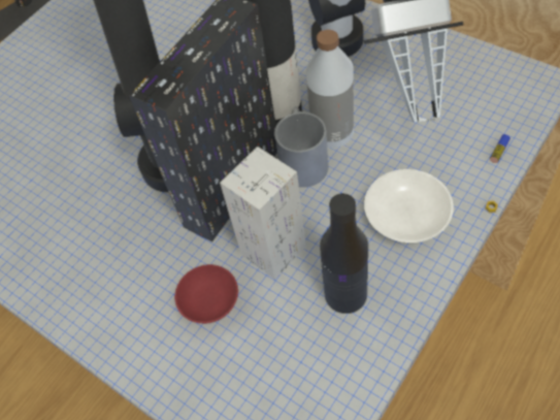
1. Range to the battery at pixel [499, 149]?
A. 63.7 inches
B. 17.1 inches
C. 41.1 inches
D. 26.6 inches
C
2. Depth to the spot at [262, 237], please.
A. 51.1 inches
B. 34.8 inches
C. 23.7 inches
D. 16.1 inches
B
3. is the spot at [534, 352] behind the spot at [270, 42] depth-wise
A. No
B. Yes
B
